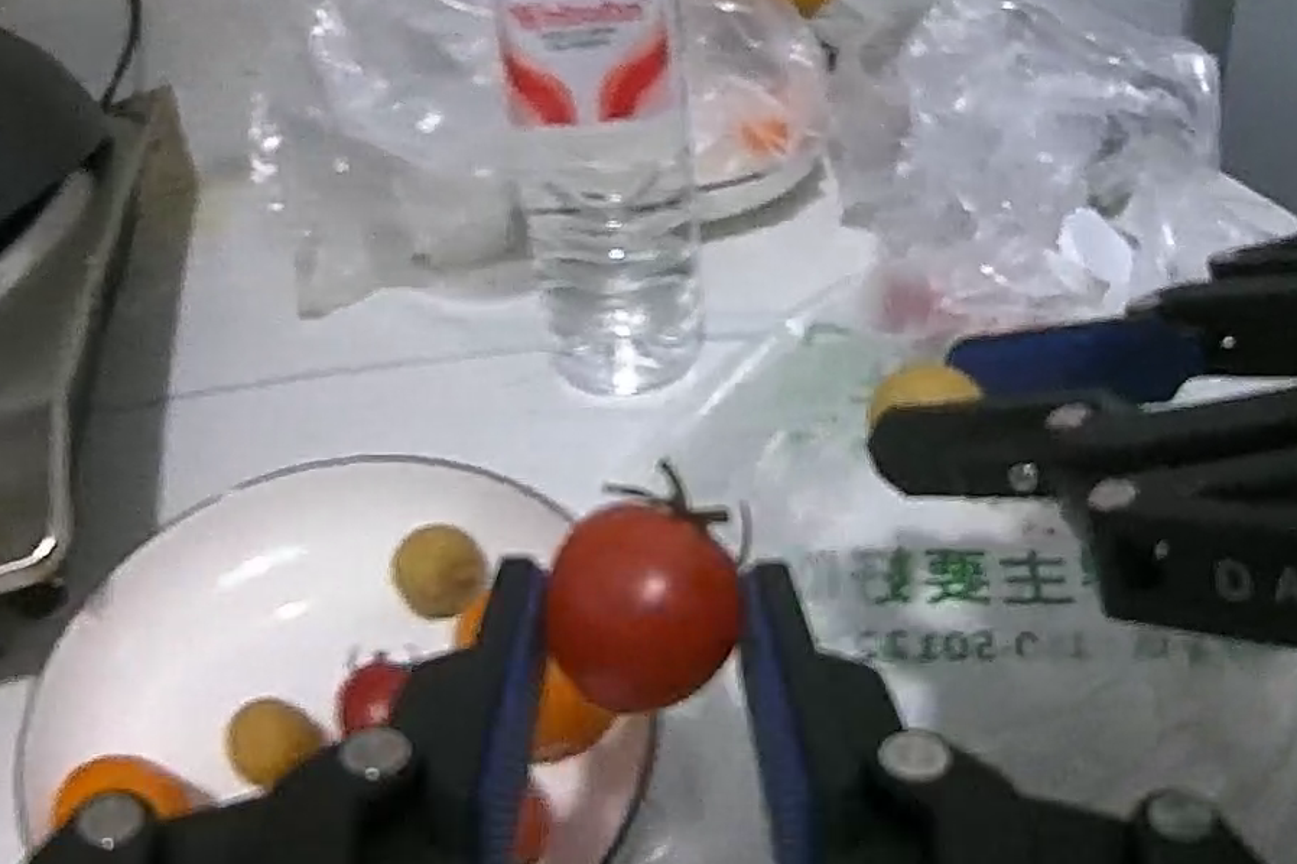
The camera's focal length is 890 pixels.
Give me the width of the tomato, please. Round it. The tomato is roughly 1 inch across.
What's the depth to the tomato? Round it. Looking through the camera, the tomato is about 4 inches away.
